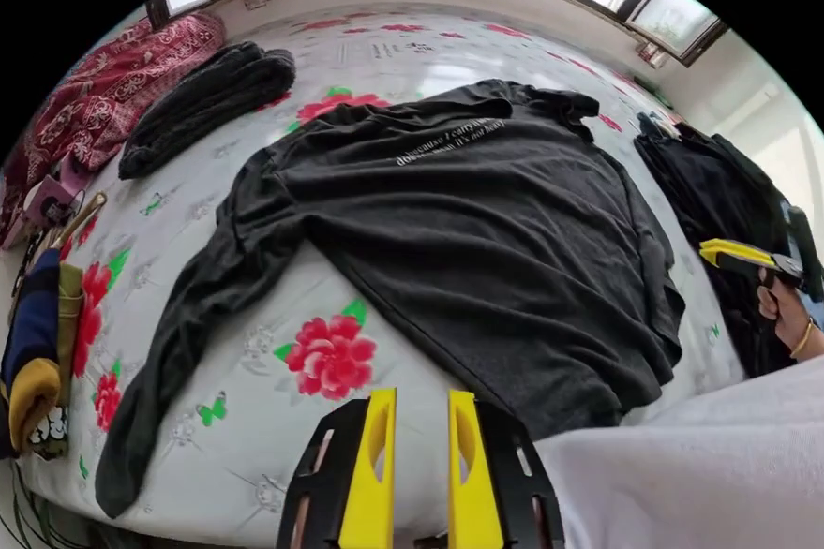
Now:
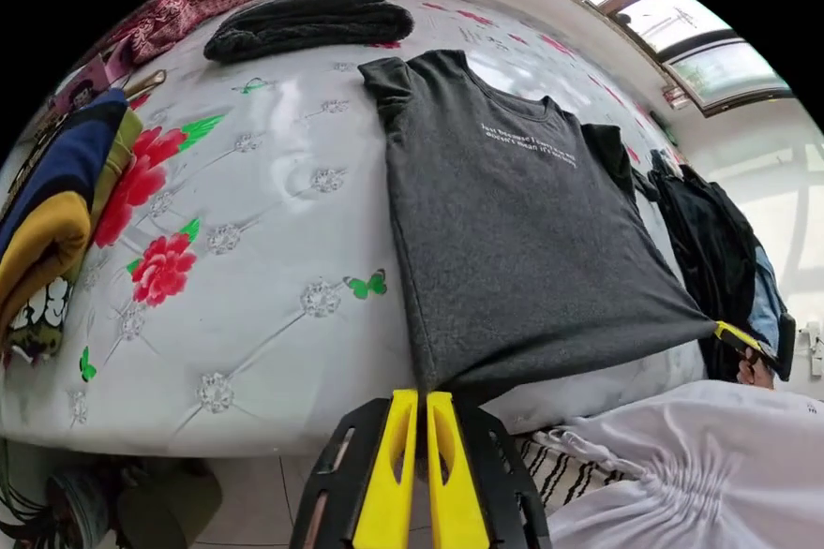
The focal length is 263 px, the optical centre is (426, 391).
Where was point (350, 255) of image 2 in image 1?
[199, 383]
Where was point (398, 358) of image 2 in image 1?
[240, 481]
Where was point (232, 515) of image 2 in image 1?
out of view
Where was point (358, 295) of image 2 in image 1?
[206, 423]
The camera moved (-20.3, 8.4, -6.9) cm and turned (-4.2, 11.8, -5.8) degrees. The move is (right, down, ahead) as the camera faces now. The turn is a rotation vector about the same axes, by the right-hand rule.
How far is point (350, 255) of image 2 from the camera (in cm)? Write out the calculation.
Same point in image 1: (199, 383)
Lens distortion: too large to triangulate
Depth: about 23.2 cm
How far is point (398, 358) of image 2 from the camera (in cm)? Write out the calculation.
Same point in image 1: (240, 481)
Lens distortion: too large to triangulate
Depth: about 24.3 cm
